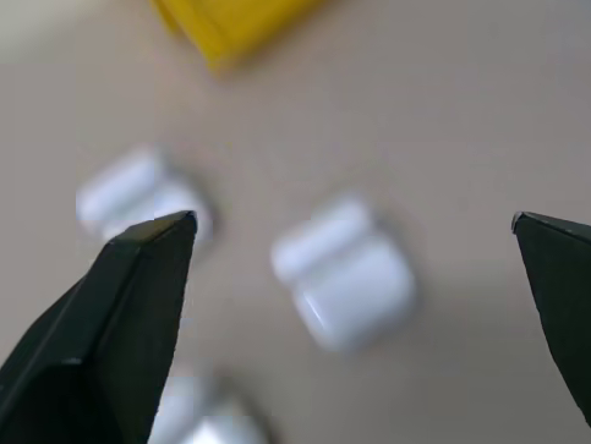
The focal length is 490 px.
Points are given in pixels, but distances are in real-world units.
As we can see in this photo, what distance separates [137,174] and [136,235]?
0.148 meters

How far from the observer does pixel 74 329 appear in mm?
63

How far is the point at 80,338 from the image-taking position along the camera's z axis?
6.2cm

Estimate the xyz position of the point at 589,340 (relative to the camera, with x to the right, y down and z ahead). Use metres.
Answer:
(0.047, 0.019, 0.076)

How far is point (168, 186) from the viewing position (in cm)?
21.9

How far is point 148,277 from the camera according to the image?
0.246ft

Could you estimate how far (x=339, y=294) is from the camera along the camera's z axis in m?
0.188

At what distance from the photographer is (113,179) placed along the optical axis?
0.219 metres

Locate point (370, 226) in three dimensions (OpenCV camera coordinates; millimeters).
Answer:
(31, 2, 197)

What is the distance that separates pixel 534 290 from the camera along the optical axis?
0.316ft

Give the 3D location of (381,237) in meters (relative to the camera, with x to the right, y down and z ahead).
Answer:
(0.035, 0.006, 0.196)

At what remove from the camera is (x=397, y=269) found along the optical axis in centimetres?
18.8

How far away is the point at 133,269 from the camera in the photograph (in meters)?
0.071

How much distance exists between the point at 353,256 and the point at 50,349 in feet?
0.466

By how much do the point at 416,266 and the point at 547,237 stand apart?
11.4 cm
